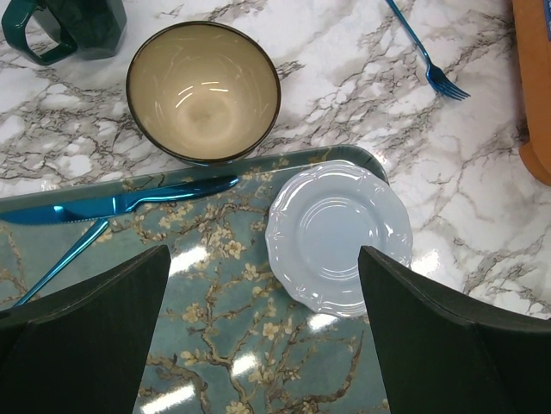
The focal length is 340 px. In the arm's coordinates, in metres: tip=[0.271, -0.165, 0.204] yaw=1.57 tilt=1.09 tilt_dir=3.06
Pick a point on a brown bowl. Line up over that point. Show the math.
Brown bowl: at (203, 90)
Spot straight below the gripper: (240, 269)
Error right in the picture ≈ -0.042 m
Error up in the picture ≈ 0.174 m
Picture right, in the arm's axes = (cos(yaw), sin(yaw)) = (cos(1.57), sin(1.57)) = (0.001, 1.000)
Picture up, in the arm's axes = (-sin(yaw), cos(yaw)) = (-1.000, 0.001)
Move = error right × picture right + error up × picture up = -0.042 × (0.001, 1.000) + 0.174 × (-1.000, 0.001) = (-0.174, -0.042) m
Goal = tip + move = (0.271, -0.165) + (-0.174, -0.042) = (0.097, -0.207) m
Distance to move = √((-0.174)² + (-0.042)²) = 0.179 m
Lined up before moving (within 0.02 m)? 0.179 ≥ 0.02, so no
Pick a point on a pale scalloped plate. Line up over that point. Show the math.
Pale scalloped plate: at (333, 209)
Spot straight below the gripper: (240, 269)
Error right in the picture ≈ 0.091 m
Error up in the picture ≈ 0.060 m
Picture right, in the arm's axes = (cos(yaw), sin(yaw)) = (cos(1.57), sin(1.57)) = (0.001, 1.000)
Picture up, in the arm's axes = (-sin(yaw), cos(yaw)) = (-1.000, 0.001)
Move = error right × picture right + error up × picture up = 0.091 × (0.001, 1.000) + 0.060 × (-1.000, 0.001) = (-0.060, 0.091) m
Goal = tip + move = (0.271, -0.165) + (-0.060, 0.091) = (0.211, -0.074) m
Distance to move = √((-0.060)² + 0.091²) = 0.109 m
Lined up before moving (within 0.02 m)? 0.109 ≥ 0.02, so no
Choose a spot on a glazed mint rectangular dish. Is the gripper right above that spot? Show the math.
Glazed mint rectangular dish: at (238, 348)
Spot straight below the gripper: (240, 269)
Error right in the picture ≈ -0.001 m
Error up in the picture ≈ -0.072 m
Picture right, in the arm's axes = (cos(yaw), sin(yaw)) = (cos(1.57), sin(1.57)) = (0.001, 1.000)
Picture up, in the arm's axes = (-sin(yaw), cos(yaw)) = (-1.000, 0.001)
Move = error right × picture right + error up × picture up = -0.001 × (0.001, 1.000) + (-0.072) × (-1.000, 0.001) = (0.072, -0.001) m
Goal = tip + move = (0.271, -0.165) + (0.072, -0.001) = (0.343, -0.166) m
Distance to move = √(0.072² + (-0.001)²) = 0.072 m
Lined up (within 0.02 m)? 0.072 ≥ 0.02, so no
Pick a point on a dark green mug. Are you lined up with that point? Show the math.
Dark green mug: at (87, 26)
Spot straight below the gripper: (240, 269)
Error right in the picture ≈ -0.139 m
Error up in the picture ≈ 0.201 m
Picture right, in the arm's axes = (cos(yaw), sin(yaw)) = (cos(1.57), sin(1.57)) = (0.001, 1.000)
Picture up, in the arm's axes = (-sin(yaw), cos(yaw)) = (-1.000, 0.001)
Move = error right × picture right + error up × picture up = -0.139 × (0.001, 1.000) + 0.201 × (-1.000, 0.001) = (-0.201, -0.139) m
Goal = tip + move = (0.271, -0.165) + (-0.201, -0.139) = (0.070, -0.304) m
Distance to move = √((-0.201)² + (-0.139)²) = 0.244 m
Lined up (within 0.02 m)? 0.244 ≥ 0.02, so no
